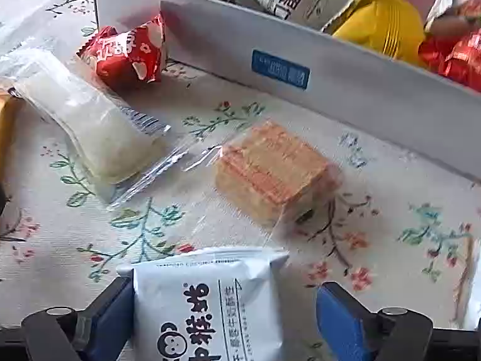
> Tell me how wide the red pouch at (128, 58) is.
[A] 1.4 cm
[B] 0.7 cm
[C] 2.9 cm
[C] 2.9 cm
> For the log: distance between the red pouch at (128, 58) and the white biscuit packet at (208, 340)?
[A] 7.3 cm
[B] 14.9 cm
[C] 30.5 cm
[B] 14.9 cm
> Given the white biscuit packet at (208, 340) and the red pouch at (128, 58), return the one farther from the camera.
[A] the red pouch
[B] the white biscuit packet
[A] the red pouch
